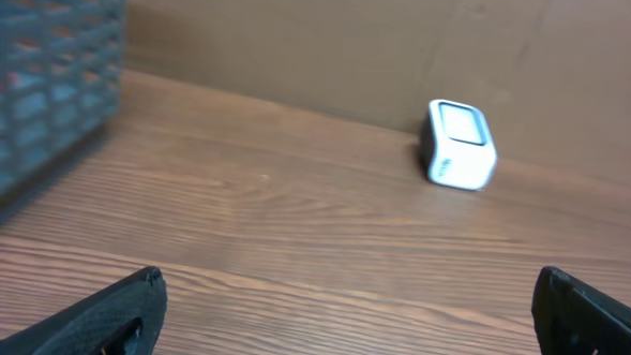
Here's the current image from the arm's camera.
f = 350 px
Sideways distance, fingertips to the grey plastic basket seen at 62,4? Measure in centimetres. A rough figure will do. Format: JSON Use signs: + is right.
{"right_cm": -22}
For the tool to point directly at the grey plastic basket seen at 62,4, does it move up or down in the camera picture? Format: JSON
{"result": "up"}
Along the approach direction, how far must the gripper still advance to reach the grey plastic basket seen at 62,4? Measure in centimetres. A rough figure will do. Format: JSON
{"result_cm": 22}
